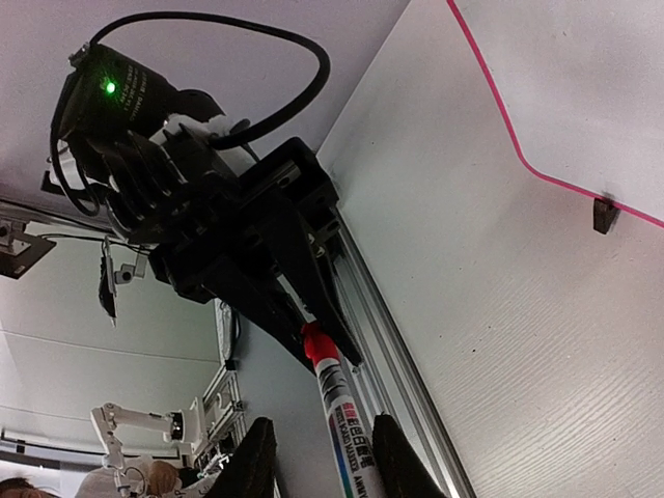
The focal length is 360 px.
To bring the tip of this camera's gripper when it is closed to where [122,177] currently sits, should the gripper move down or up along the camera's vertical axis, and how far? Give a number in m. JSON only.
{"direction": "up", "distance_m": 0.071}

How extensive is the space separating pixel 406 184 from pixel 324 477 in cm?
47.1

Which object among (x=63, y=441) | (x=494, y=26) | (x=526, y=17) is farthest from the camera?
(x=63, y=441)

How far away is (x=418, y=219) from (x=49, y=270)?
4.888 ft

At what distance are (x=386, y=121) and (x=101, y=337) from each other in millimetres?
1640

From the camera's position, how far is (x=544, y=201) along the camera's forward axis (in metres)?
0.302

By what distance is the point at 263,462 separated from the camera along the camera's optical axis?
0.077 metres

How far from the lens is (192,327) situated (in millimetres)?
1607

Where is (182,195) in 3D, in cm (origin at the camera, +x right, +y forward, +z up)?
(-4.1, 9.7, 1.6)

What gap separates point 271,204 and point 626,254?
28.4cm

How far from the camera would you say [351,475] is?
70 millimetres

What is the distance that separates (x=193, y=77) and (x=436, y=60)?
419 millimetres

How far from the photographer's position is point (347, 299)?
1.766 feet

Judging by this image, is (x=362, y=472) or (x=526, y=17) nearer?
(x=362, y=472)

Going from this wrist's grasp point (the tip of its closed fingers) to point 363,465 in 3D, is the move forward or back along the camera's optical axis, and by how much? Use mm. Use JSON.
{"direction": "back", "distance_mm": 27}

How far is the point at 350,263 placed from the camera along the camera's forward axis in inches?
21.58

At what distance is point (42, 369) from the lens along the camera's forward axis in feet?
4.893

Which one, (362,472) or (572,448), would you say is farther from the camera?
(572,448)

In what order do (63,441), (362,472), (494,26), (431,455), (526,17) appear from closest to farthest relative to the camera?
(362,472) < (526,17) < (494,26) < (431,455) < (63,441)

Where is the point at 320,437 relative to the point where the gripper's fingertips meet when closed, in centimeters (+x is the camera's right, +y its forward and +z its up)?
(-1.0, 43.5, -25.4)

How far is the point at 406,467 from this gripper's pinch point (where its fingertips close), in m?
0.031

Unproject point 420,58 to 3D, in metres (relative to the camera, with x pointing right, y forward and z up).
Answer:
(0.151, 0.496, 0.301)

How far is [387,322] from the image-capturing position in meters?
0.457

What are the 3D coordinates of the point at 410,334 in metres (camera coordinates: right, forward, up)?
(0.106, 0.424, -0.105)

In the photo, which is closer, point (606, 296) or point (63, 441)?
point (606, 296)

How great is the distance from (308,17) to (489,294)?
0.542m

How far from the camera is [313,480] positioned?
0.515 meters
